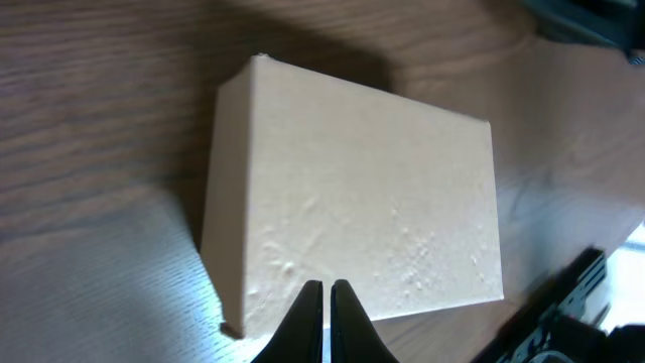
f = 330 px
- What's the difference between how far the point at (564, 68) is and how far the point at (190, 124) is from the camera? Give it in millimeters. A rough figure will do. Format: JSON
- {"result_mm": 245}
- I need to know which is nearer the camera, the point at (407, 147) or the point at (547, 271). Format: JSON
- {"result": "point at (407, 147)"}
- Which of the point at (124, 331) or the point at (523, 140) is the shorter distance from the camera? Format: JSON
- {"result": "point at (124, 331)"}
